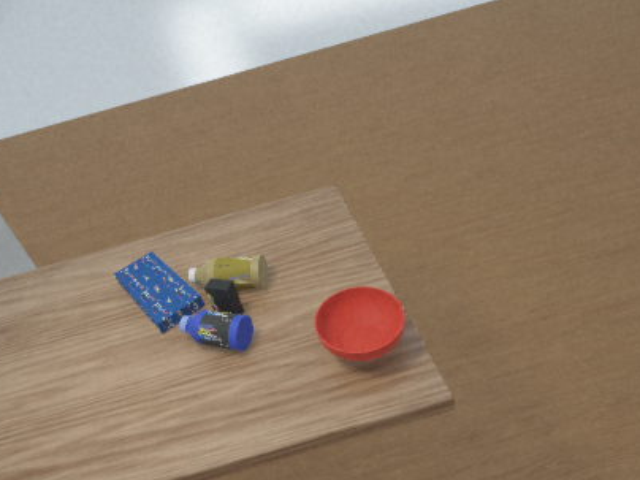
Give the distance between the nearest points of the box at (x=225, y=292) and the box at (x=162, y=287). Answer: 4.0 cm
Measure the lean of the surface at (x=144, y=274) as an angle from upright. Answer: 90°
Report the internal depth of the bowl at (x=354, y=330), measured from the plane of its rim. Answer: 4.9 cm
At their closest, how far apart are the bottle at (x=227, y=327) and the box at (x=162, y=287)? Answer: 3.6 cm
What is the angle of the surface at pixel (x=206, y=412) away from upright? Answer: 90°
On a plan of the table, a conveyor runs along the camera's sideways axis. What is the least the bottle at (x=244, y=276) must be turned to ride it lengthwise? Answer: 6°
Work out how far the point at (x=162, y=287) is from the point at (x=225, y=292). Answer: 18.7 cm
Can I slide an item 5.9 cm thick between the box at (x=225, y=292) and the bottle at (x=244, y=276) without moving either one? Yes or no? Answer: no
